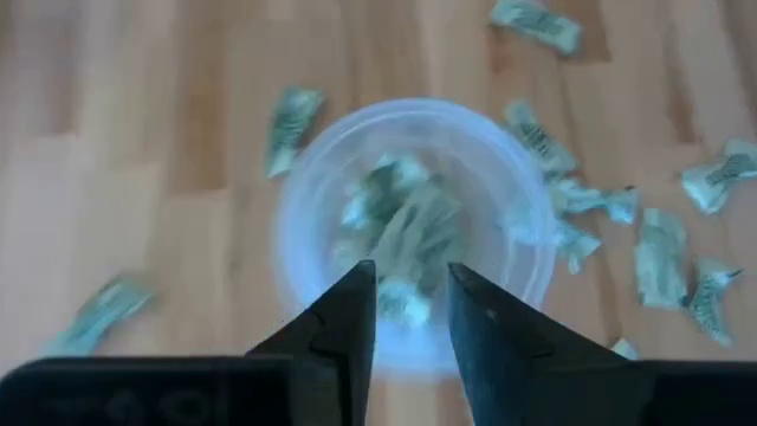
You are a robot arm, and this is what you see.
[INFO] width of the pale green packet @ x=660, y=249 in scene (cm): 3.0
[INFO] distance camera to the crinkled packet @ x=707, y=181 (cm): 24.4
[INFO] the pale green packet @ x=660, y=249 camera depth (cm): 23.5
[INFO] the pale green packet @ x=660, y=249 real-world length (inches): 2.4
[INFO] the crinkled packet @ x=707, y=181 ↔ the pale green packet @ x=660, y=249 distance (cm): 5.7
